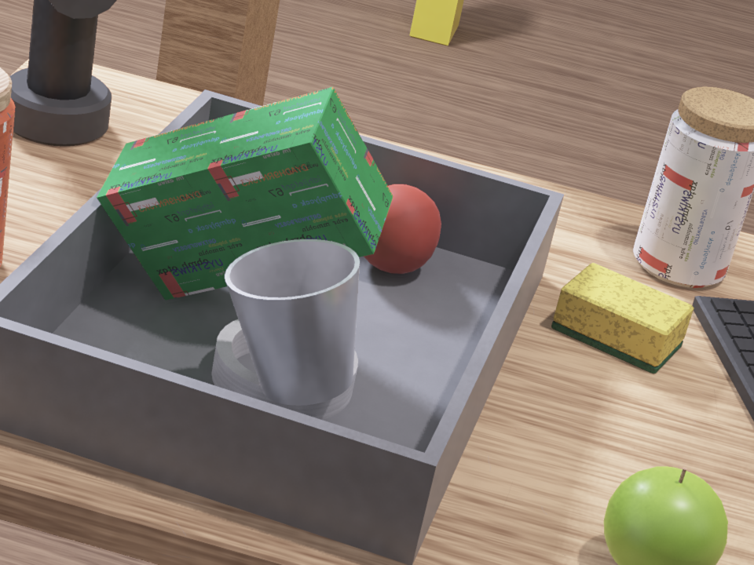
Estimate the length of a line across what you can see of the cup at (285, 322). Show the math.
Actual size ≈ 7.3 cm
Edge pixels: (239, 322), (356, 322)
Size in pixels = 356 − 239 = 117 px
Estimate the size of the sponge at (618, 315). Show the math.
Actual size ≈ 10.1 cm
Edge pixels: (561, 291), (682, 343)
Size in pixels = √((682 − 561)² + (343 − 291)²) = 132 px
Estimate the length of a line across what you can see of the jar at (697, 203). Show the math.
Actual size ≈ 16.2 cm
Edge pixels: (674, 284), (730, 90)
Size in pixels = √((730 − 674)² + (284 − 90)²) = 202 px
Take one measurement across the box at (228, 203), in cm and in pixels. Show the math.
Actual size ≈ 18.5 cm
Edge pixels: (120, 233), (375, 164)
Size in pixels = √((375 − 120)² + (233 − 164)²) = 264 px
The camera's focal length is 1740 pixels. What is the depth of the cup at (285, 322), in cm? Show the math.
Distance = focal length × actual size ÷ size in pixels = 1740 × 7.3 ÷ 117 = 108.6 cm
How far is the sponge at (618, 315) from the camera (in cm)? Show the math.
Distance = focal length × actual size ÷ size in pixels = 1740 × 10.1 ÷ 132 = 133.1 cm
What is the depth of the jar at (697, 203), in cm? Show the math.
Distance = focal length × actual size ÷ size in pixels = 1740 × 16.2 ÷ 202 = 139.5 cm
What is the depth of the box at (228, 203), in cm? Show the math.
Distance = focal length × actual size ÷ size in pixels = 1740 × 18.5 ÷ 264 = 121.9 cm
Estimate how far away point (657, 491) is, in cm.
104.2
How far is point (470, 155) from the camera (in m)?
3.52
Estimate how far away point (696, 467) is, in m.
1.19
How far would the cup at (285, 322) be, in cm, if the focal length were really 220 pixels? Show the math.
Distance = focal length × actual size ÷ size in pixels = 220 × 7.3 ÷ 117 = 13.7 cm
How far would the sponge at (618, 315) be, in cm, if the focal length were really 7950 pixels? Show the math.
Distance = focal length × actual size ÷ size in pixels = 7950 × 10.1 ÷ 132 = 608.3 cm
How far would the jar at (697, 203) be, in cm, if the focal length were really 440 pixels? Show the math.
Distance = focal length × actual size ÷ size in pixels = 440 × 16.2 ÷ 202 = 35.3 cm
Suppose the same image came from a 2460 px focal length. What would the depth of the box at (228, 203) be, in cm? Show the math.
Distance = focal length × actual size ÷ size in pixels = 2460 × 18.5 ÷ 264 = 172.4 cm
